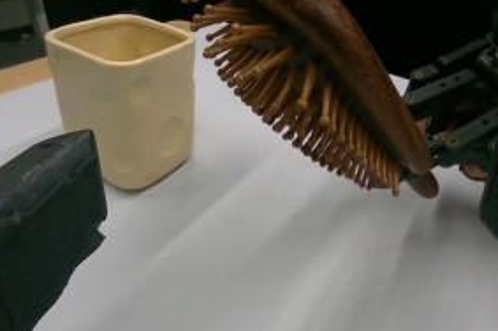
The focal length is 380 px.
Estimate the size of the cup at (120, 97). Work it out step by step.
Physical size ≈ 13.6 cm
Edges: (120, 14), (120, 187)
Apparent size = 187 − 14 = 173 px
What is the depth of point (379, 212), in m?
0.312
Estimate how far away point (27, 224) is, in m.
0.063
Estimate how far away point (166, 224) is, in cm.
27.6
